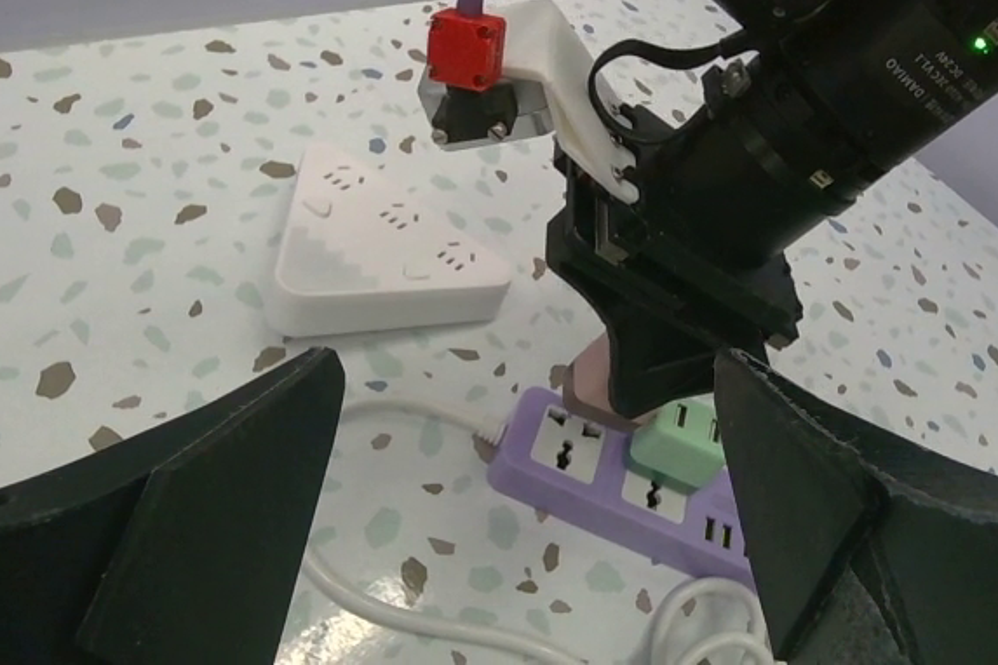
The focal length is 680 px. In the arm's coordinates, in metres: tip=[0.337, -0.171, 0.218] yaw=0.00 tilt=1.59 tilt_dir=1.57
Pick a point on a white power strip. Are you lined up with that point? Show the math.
White power strip: pixel (387, 239)
Where the gripper would land if lowered straight down: (401, 616)
Gap right in the picture ~ -0.039 m
Gap up in the picture ~ 0.179 m
Picture right, in the arm's axes = (cos(yaw), sin(yaw)) = (cos(0.00), sin(0.00)) = (1.000, 0.000)
Picture up, in the arm's axes = (-sin(yaw), cos(yaw)) = (0.000, 1.000)
Move = gap right * picture right + gap up * picture up = -0.039 * (1.000, 0.000) + 0.179 * (0.000, 1.000) = (-0.039, 0.179) m
New position = tip + move = (0.337, -0.171) + (-0.039, 0.179) = (0.298, 0.008) m
Distance to move = sqrt((-0.039)**2 + 0.179**2) = 0.183 m
Lined up (within 0.02 m)? 0.183 >= 0.02, so no
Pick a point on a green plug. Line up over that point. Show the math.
Green plug: pixel (683, 443)
Where the gripper would land if lowered straight down: (401, 616)
Gap right in the picture ~ 0.111 m
Gap up in the picture ~ 0.065 m
Picture right, in the arm's axes = (cos(yaw), sin(yaw)) = (cos(0.00), sin(0.00)) = (1.000, 0.000)
Picture up, in the arm's axes = (-sin(yaw), cos(yaw)) = (0.000, 1.000)
Move = gap right * picture right + gap up * picture up = 0.111 * (1.000, 0.000) + 0.065 * (0.000, 1.000) = (0.111, 0.065) m
New position = tip + move = (0.337, -0.171) + (0.111, 0.065) = (0.448, -0.106) m
Distance to move = sqrt(0.111**2 + 0.065**2) = 0.129 m
Already lined up (within 0.02 m)? 0.129 >= 0.02, so no
